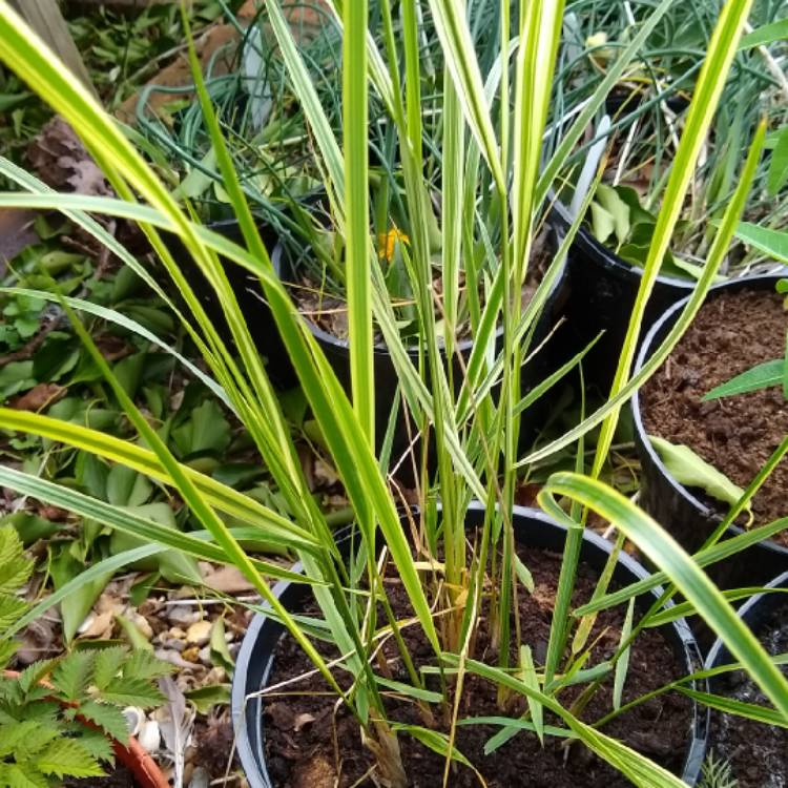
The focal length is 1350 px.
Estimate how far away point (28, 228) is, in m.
0.962
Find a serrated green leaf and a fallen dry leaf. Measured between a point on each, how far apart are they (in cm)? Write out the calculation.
Serrated green leaf: at (696, 471), depth ≈ 66.6 cm
Fallen dry leaf: at (65, 161), depth ≈ 94.7 cm
Gap in the image plane ≈ 43.0 cm
Depth gap = 94.7 - 66.6 = 28.1 cm
Straight-line distance = √(gap in the image plane² + depth gap²) = √(43.0² + 28.1²) = 51.4 cm
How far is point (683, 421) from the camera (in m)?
0.702
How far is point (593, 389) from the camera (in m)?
0.844
